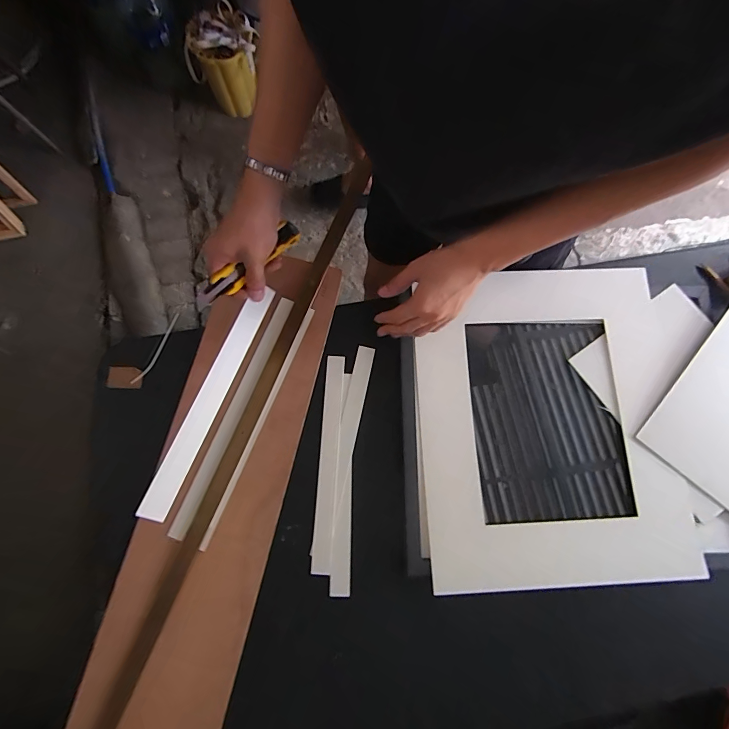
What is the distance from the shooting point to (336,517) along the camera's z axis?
20.62 inches

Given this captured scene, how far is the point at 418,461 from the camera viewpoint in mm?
527

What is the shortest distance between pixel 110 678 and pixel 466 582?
0.456m

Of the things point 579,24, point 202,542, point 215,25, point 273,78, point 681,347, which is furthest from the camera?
point 215,25

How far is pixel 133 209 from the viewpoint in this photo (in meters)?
1.402

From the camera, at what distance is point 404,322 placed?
1.579 feet

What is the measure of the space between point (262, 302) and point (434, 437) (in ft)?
1.060

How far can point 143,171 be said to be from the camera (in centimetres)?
143.6

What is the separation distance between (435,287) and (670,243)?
1.478 metres

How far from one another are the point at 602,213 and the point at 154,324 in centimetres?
137.2

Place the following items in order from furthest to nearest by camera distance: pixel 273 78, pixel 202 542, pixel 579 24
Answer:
pixel 202 542
pixel 273 78
pixel 579 24

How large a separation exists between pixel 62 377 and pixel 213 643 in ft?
4.671

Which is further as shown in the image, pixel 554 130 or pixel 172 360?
pixel 172 360

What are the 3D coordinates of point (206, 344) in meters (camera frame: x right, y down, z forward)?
(-0.234, -0.029, 0.565)

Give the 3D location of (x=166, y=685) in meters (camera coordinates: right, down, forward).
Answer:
(-0.246, 0.399, 0.473)

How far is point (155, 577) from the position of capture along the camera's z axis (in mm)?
496

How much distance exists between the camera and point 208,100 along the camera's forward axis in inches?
59.46

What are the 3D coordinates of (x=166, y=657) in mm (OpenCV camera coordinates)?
(-248, 368, 479)

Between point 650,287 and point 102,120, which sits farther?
point 102,120

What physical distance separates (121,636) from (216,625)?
0.117 metres

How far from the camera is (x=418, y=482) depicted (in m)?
0.522

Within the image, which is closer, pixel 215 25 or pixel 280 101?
pixel 280 101

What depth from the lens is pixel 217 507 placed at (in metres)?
0.514
